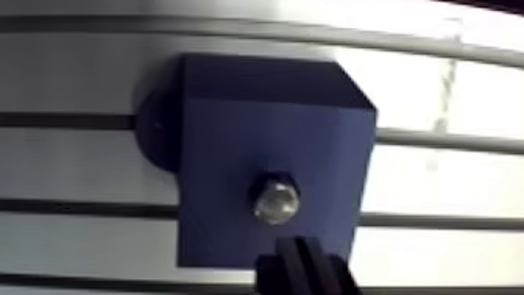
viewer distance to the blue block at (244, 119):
0.22 m.
